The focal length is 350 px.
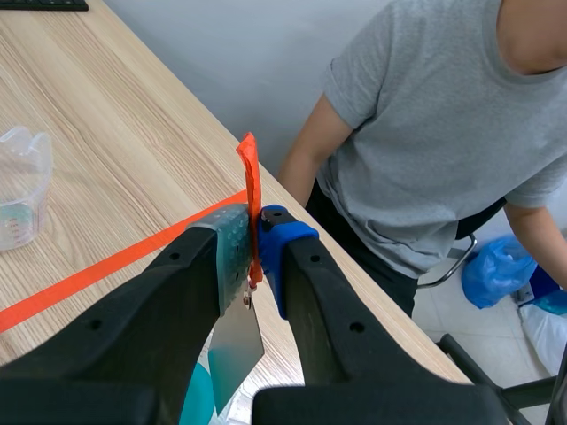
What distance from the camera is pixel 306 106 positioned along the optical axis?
102.4 centimetres

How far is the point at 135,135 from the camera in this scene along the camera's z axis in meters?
0.524

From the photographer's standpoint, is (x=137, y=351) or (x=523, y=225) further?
(x=523, y=225)

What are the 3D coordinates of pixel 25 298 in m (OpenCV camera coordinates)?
(-0.263, 0.088, 0.341)

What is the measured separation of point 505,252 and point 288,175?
140.9cm

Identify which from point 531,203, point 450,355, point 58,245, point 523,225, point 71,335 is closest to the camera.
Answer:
point 71,335

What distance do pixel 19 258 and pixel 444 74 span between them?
0.662 metres

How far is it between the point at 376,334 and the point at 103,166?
0.491 m

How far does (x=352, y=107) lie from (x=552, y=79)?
322mm

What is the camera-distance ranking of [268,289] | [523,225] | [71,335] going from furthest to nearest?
1. [523,225]
2. [268,289]
3. [71,335]

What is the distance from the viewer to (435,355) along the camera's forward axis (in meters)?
0.501

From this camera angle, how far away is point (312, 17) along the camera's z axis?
82.8 cm

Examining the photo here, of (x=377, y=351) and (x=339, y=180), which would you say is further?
(x=339, y=180)

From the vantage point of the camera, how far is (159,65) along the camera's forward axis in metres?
0.644

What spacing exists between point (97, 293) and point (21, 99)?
317 millimetres

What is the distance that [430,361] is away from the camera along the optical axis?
19.31 inches

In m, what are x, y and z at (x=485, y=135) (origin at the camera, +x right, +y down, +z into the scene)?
(0.353, -0.136, 0.615)

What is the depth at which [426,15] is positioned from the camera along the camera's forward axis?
58.6 cm

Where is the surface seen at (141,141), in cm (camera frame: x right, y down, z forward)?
(-22.2, -10.5, 52.1)

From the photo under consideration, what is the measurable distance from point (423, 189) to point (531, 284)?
158.3 centimetres

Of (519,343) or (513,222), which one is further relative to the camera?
(519,343)

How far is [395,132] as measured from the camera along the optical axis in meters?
0.671

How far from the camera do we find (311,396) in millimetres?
43
